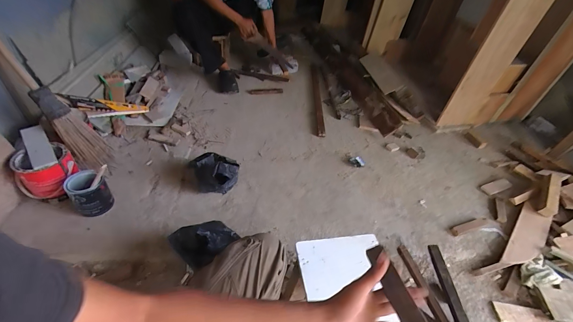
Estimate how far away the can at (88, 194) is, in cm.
91.2
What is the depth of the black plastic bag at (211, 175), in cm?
102.0
